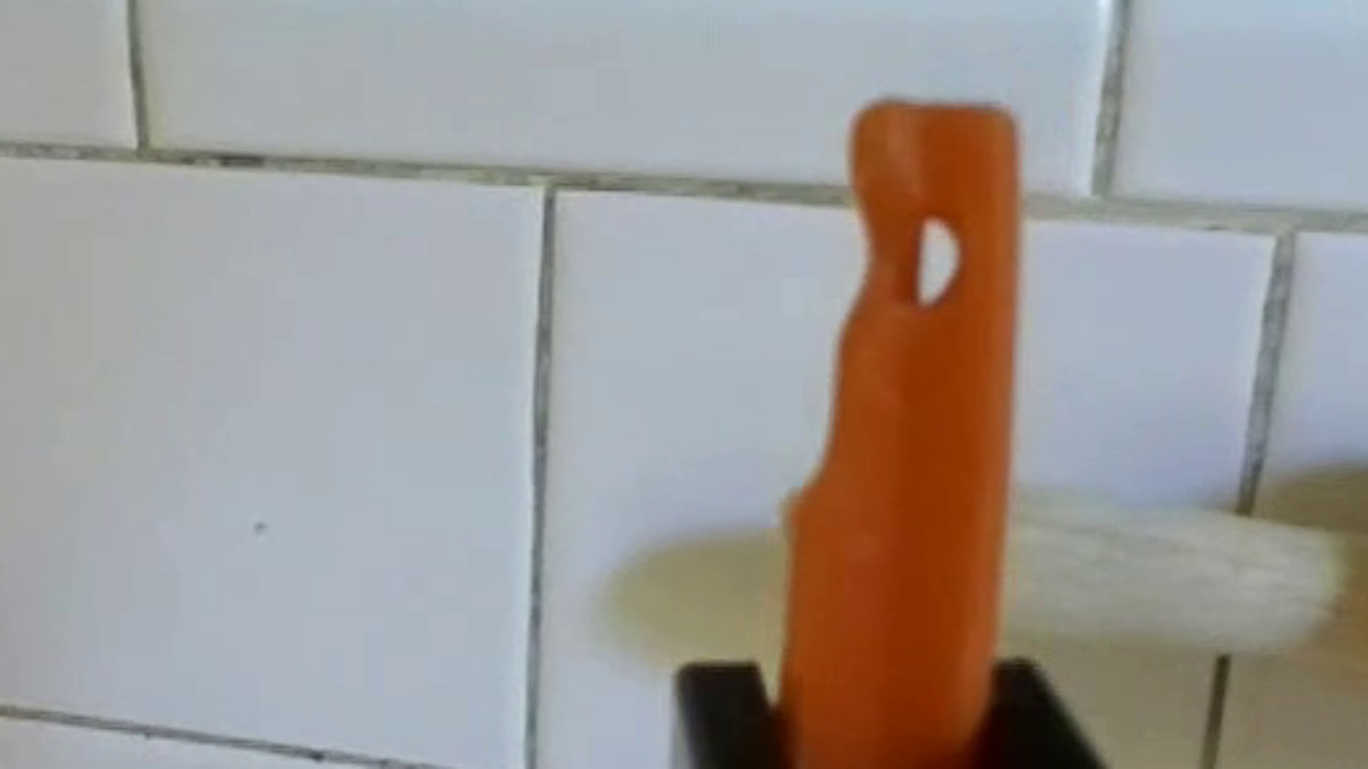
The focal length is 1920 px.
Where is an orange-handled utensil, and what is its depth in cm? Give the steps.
Location: (898, 513)
Edges: (791, 564), (997, 583)
Apparent span = sqrt((997 - 791)^2 + (583 - 564)^2) = 207 px
Actual span: about 1.7 cm
Distance = focal length * actual span / apparent span = 1920 * 1.7 / 207 = 15.8 cm
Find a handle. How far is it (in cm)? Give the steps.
Location: (1178, 579)
Edges: (1224, 652), (1240, 517)
Apparent span = sqrt((1240 - 1224)^2 + (652 - 517)^2) = 136 px
Actual span: about 1.9 cm
Distance = focal length * actual span / apparent span = 1920 * 1.9 / 136 = 26.8 cm
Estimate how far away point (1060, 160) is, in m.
0.29
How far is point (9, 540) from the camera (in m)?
0.35
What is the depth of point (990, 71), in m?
0.29
